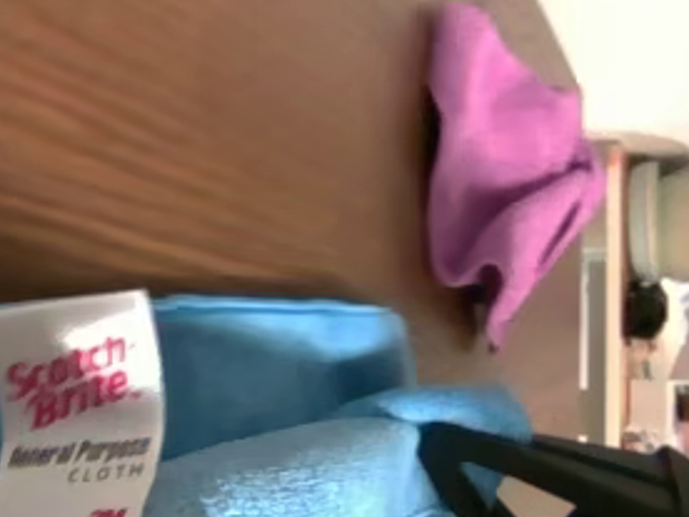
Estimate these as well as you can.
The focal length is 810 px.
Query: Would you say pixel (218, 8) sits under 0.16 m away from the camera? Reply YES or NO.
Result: NO.
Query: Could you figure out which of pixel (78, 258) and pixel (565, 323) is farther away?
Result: pixel (565, 323)
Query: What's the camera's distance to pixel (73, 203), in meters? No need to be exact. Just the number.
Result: 0.17
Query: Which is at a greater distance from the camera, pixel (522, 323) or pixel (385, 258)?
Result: pixel (522, 323)
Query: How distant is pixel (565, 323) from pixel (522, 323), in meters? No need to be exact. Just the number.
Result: 0.22
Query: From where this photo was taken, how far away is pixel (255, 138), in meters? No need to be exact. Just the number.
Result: 0.26
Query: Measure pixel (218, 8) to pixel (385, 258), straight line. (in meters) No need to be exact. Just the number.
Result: 0.16
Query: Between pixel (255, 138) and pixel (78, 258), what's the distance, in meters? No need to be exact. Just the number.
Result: 0.09
